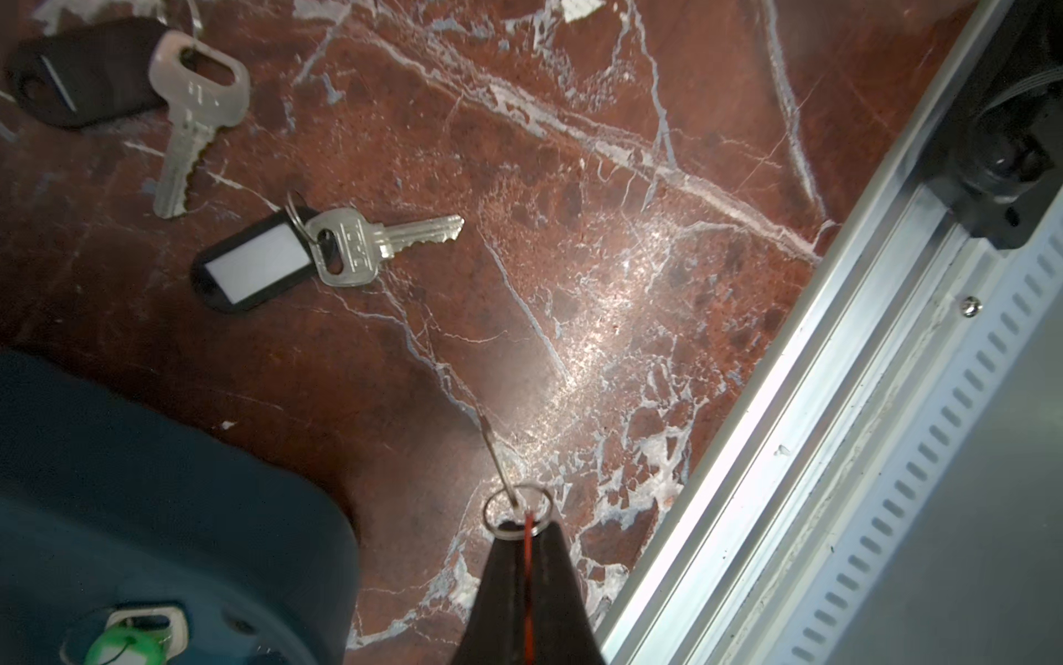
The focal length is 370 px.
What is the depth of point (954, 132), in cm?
16.8
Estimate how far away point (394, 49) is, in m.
0.13
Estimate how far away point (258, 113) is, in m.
0.12
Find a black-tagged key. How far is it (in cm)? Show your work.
Location: (260, 261)
Edges: (198, 294), (304, 239)
Span in pixels = sqrt((304 - 198)^2 + (294 - 239)^2) = 119 px
True span: about 4.0 cm
Depth = focal length * true span / span in pixels = 370 * 4.0 / 119 = 12.4 cm
